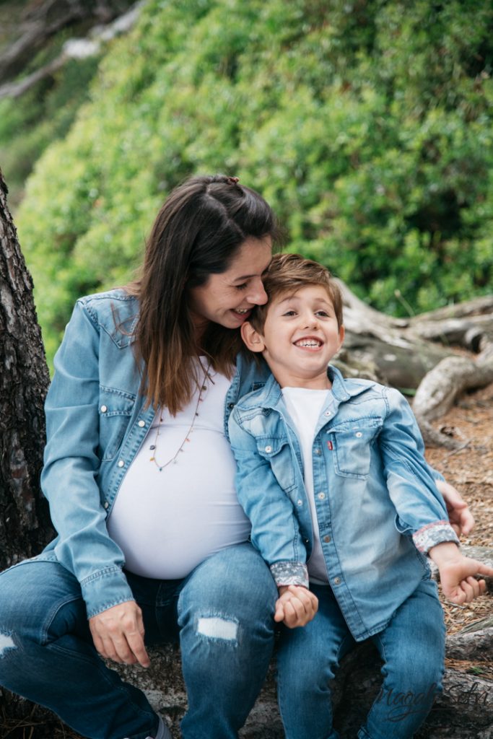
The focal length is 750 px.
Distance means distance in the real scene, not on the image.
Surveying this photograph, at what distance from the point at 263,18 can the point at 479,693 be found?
287 inches

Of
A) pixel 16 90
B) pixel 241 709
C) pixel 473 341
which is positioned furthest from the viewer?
pixel 16 90

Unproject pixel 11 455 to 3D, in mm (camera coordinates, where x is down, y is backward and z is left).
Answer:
(268, -2336, 728)

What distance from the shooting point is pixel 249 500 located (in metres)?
2.10

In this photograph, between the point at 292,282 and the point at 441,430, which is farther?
the point at 441,430

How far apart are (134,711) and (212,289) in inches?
48.7

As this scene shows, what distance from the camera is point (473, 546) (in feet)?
9.27

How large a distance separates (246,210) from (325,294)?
35cm

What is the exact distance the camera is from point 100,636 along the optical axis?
196 centimetres

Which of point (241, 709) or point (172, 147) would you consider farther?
point (172, 147)

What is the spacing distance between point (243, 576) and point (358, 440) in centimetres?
50

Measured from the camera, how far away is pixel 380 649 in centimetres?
205

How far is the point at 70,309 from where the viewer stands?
8.27m

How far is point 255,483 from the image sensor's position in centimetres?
212

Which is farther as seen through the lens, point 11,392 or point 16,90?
point 16,90

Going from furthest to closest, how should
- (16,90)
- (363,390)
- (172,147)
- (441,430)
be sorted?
(16,90) > (172,147) > (441,430) > (363,390)

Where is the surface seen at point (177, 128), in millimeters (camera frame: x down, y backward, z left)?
(-2592, -8109, 746)

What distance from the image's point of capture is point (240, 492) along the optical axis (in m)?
2.13

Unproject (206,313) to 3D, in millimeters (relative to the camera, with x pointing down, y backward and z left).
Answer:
(-178, -2396, 129)

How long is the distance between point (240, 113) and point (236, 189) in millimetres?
5787

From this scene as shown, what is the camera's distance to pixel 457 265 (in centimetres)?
585

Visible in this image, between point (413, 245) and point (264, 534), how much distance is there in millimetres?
4198

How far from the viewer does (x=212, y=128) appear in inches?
309
